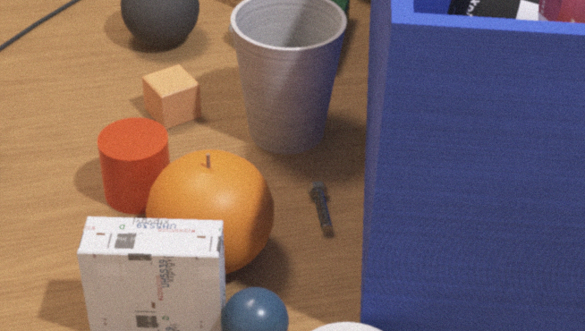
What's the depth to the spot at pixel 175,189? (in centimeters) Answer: 55.2
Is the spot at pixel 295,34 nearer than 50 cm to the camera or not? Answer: Nope.
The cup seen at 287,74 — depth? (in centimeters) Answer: 63.1
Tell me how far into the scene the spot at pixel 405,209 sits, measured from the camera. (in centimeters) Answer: 48.4
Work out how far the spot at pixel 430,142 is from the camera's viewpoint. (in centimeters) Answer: 45.5
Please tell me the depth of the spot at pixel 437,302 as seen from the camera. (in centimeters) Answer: 52.8
